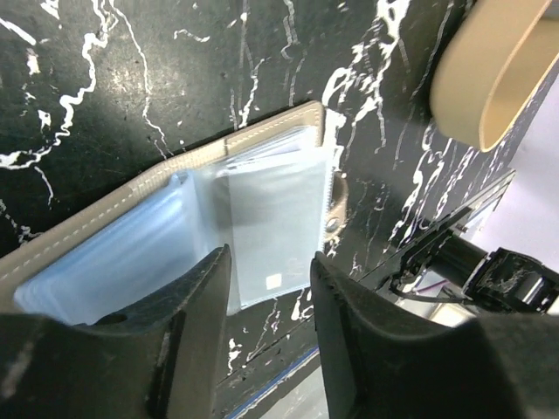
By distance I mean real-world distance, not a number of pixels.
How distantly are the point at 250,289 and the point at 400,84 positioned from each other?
0.518 feet

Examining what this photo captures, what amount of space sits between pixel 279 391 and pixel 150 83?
335mm

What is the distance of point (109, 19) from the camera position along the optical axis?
3.74 inches

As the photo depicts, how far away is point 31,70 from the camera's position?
8.9 cm

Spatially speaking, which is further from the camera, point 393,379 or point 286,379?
point 286,379

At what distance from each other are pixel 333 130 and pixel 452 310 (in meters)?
0.76

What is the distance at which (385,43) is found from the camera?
0.609ft

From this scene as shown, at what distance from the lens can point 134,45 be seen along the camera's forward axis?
0.337 ft

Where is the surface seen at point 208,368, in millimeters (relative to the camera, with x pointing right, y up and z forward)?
(-21, -50, 109)

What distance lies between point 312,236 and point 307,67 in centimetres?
8.2

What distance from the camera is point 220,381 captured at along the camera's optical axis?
0.833ft

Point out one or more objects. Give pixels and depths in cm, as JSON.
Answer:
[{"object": "tray", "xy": [489, 74], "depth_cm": 20.7}, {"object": "pale blue card", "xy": [113, 253], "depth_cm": 11.1}, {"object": "whitish card", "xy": [279, 219], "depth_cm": 16.2}, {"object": "holder", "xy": [260, 140], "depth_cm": 15.1}]

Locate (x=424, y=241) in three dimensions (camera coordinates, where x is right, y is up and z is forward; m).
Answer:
(0.201, -0.039, 0.451)

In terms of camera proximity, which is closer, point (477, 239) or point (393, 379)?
point (393, 379)

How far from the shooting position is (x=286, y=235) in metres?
0.17

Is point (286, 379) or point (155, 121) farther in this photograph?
point (286, 379)

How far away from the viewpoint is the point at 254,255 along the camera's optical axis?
171 millimetres

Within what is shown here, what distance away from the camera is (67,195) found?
0.365 feet
